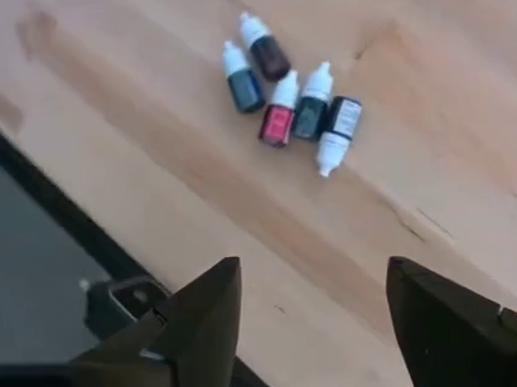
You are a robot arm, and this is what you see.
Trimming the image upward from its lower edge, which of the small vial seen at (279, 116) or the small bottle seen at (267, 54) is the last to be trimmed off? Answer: The small bottle.
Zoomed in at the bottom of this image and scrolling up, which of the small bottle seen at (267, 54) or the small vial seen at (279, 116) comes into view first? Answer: The small vial.
